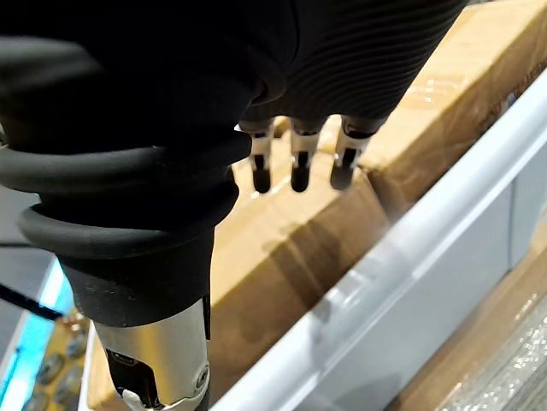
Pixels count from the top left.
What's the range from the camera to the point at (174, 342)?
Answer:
73 millimeters.
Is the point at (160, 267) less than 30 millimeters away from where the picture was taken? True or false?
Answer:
False.
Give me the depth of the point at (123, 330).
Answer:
66 millimeters.
